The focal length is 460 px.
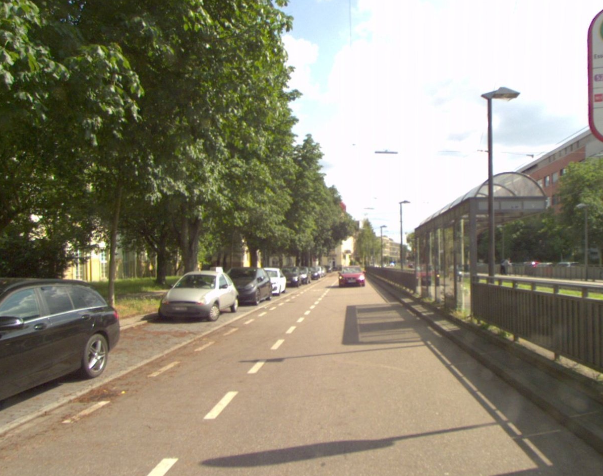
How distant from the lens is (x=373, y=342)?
9.50 m

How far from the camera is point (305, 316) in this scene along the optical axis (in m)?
14.9

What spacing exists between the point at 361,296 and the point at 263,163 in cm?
817

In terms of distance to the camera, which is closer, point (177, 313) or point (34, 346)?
point (34, 346)

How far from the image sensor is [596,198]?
41445 mm

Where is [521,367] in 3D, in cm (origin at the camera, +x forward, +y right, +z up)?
(594, 300, -177)

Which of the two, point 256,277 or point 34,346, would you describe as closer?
point 34,346

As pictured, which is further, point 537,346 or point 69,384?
point 69,384

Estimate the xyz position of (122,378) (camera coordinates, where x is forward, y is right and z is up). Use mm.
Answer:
(7412, -2829, -2253)

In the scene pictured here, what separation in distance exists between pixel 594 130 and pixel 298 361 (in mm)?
5650

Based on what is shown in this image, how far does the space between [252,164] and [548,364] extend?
16395mm

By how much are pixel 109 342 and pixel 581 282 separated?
2566 centimetres

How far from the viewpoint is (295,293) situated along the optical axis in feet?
90.0

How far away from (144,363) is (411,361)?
190 inches

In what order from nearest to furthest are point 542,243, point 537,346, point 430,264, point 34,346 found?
point 34,346 < point 537,346 < point 430,264 < point 542,243

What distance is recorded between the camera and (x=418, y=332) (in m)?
10.5

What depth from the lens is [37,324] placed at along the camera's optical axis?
5.81m

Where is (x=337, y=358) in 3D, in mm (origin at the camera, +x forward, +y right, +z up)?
(8161, 669, -2195)

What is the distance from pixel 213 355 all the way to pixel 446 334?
4.81 meters

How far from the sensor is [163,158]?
11.4m

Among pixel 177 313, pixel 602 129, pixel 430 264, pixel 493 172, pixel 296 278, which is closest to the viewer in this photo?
pixel 602 129

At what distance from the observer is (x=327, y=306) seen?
1819cm

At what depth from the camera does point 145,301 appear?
20.3 metres
